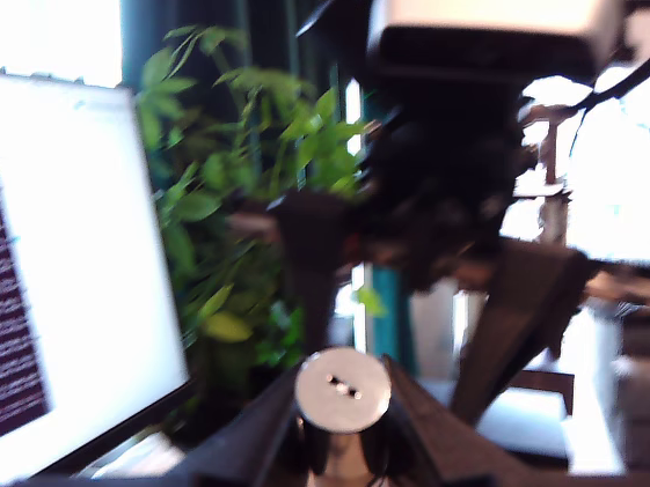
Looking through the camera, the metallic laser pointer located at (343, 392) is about 0.091 m away.
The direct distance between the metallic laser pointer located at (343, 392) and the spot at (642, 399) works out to 2.516 m.
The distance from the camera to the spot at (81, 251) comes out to 0.446 m.
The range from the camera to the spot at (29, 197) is 0.407 m.
